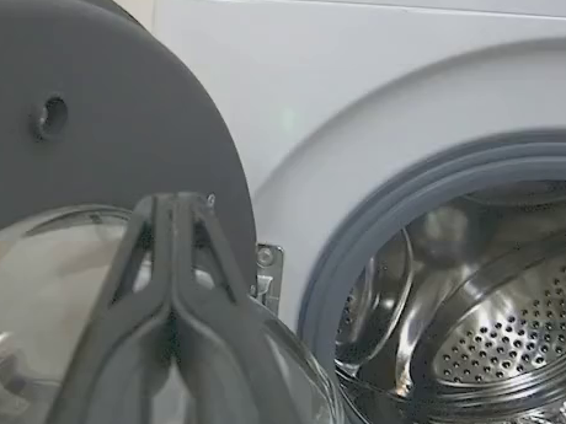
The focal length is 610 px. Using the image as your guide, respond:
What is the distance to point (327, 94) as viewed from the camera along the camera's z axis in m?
0.415

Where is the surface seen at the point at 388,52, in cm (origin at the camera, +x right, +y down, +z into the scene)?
(6.7, -10.5, 40.4)

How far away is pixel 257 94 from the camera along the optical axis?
41.8 cm

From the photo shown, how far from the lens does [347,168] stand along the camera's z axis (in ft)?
1.448

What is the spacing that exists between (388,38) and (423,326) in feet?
1.780

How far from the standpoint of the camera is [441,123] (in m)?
0.427

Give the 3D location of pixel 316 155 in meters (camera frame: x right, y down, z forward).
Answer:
(0.023, -0.040, 0.439)

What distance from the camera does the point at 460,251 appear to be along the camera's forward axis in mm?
827

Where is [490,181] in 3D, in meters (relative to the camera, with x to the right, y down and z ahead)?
(0.137, -0.021, 0.431)

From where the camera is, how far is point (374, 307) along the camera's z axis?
0.842 metres

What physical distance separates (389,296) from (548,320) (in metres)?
0.186

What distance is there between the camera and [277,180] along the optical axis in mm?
445

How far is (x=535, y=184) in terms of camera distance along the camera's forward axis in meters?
0.439

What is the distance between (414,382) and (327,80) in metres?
0.563

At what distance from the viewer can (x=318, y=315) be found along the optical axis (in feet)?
1.543

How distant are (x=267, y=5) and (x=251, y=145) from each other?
9.7 cm

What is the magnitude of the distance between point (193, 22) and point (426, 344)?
59.2 centimetres
